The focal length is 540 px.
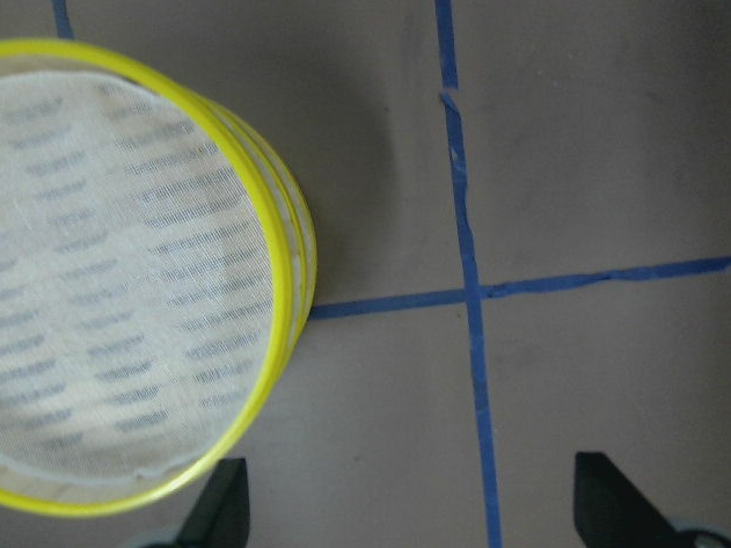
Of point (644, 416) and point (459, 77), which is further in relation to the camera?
point (644, 416)

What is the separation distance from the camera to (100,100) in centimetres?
26.3

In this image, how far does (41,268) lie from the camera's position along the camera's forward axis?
0.916 feet

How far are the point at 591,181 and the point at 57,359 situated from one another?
1.106 feet

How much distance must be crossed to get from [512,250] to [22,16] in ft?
1.15

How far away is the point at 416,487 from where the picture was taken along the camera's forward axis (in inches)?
15.34

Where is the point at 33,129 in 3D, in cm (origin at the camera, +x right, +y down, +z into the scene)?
(-16.3, -7.1, 26.3)

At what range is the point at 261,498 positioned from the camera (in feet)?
1.29

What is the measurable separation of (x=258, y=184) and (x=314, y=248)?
0.392 ft

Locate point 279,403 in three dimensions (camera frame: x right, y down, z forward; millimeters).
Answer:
(-60, 92, 381)

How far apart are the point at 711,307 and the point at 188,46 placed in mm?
389

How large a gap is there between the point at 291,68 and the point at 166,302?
16.9 cm

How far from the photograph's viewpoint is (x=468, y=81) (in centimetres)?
34.5

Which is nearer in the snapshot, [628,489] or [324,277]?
[628,489]

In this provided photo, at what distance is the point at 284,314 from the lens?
0.24 meters

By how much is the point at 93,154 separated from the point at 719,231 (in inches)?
15.16

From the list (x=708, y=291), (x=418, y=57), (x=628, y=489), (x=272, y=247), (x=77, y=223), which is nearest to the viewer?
(x=628, y=489)

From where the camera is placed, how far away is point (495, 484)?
1.276 feet

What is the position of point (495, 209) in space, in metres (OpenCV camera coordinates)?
(0.086, -0.043, 0.358)

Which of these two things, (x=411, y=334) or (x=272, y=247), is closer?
(x=272, y=247)

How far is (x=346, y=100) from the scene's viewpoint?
34.7 cm

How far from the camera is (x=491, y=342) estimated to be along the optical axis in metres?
0.37

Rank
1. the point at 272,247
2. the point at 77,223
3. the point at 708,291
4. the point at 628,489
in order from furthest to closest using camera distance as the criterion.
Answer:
the point at 708,291, the point at 77,223, the point at 272,247, the point at 628,489
